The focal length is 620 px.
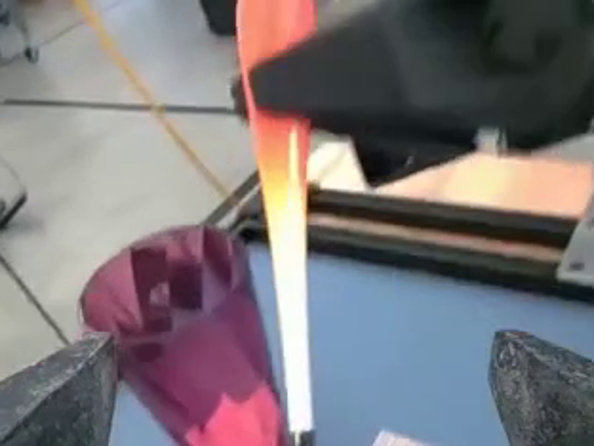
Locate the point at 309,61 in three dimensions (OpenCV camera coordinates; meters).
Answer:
(0.003, -0.041, 0.159)

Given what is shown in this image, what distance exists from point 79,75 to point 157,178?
1847mm

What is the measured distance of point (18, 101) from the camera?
158.54 inches

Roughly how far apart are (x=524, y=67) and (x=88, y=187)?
9.119 feet

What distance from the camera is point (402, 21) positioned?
0.531 ft

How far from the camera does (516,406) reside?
10.4cm

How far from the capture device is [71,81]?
160.26 inches

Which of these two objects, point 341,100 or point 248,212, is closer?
point 341,100

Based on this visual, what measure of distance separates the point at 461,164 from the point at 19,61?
4948mm

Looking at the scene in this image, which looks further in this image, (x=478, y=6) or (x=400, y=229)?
(x=400, y=229)

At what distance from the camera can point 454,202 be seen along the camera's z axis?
561mm

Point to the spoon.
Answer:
(277, 170)

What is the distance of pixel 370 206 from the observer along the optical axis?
579mm

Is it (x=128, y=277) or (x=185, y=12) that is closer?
(x=128, y=277)

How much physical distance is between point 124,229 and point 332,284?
6.433 feet

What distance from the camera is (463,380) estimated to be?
41.4 cm

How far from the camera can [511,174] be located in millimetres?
585

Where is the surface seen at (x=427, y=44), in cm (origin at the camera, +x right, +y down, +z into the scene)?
(3.3, -4.6, 16.4)
